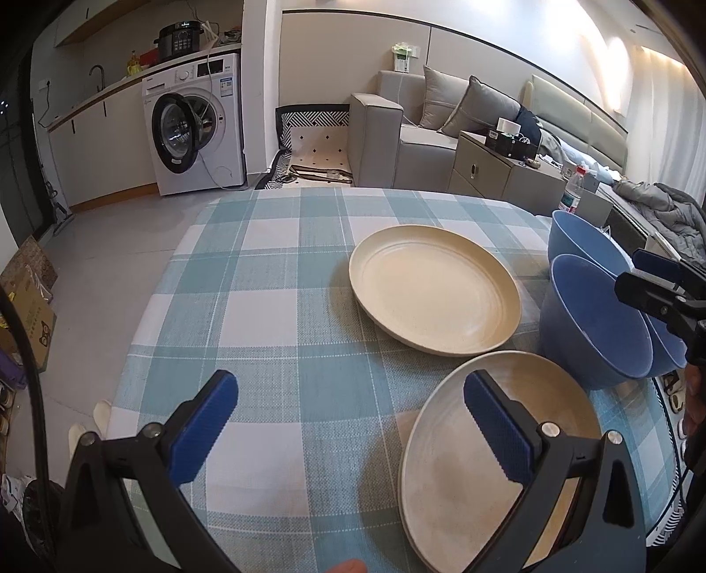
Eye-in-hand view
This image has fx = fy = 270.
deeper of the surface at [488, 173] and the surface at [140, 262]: The surface at [140, 262]
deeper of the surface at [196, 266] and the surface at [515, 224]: The surface at [515, 224]
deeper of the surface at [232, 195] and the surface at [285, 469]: The surface at [232, 195]
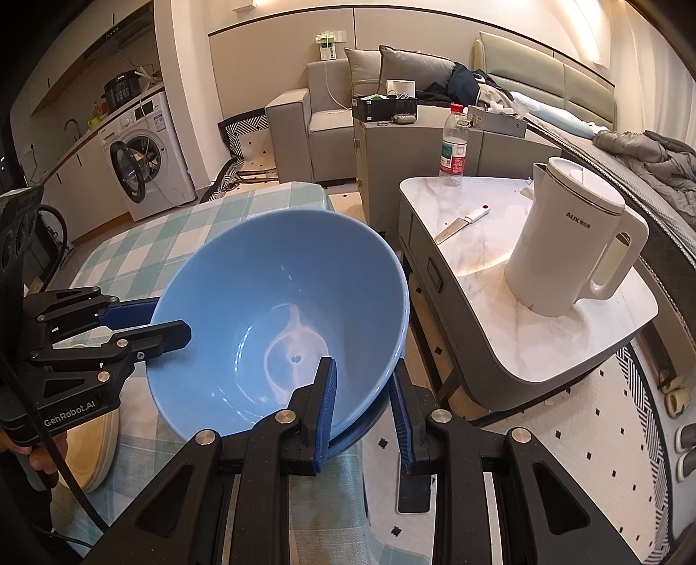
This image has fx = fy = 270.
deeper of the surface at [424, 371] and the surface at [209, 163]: The surface at [209, 163]
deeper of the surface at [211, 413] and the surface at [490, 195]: The surface at [490, 195]
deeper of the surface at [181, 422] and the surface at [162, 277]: The surface at [162, 277]
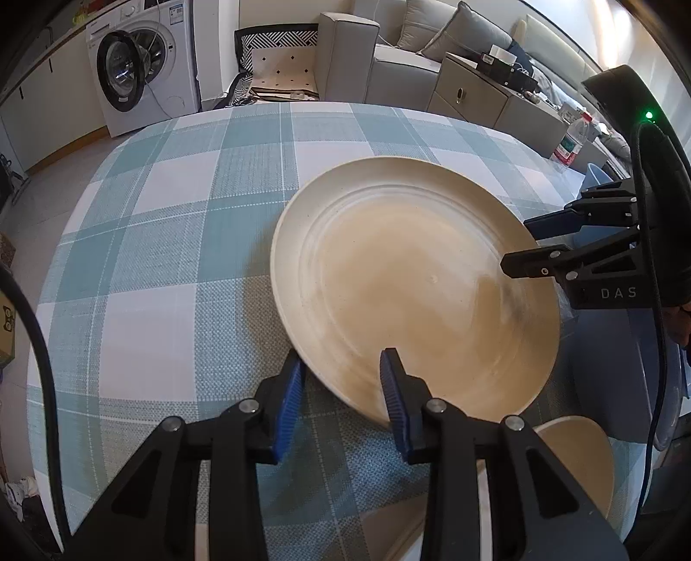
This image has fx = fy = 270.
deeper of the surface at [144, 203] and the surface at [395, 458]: The surface at [144, 203]
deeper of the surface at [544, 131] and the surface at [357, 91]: The surface at [357, 91]
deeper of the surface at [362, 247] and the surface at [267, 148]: The surface at [267, 148]
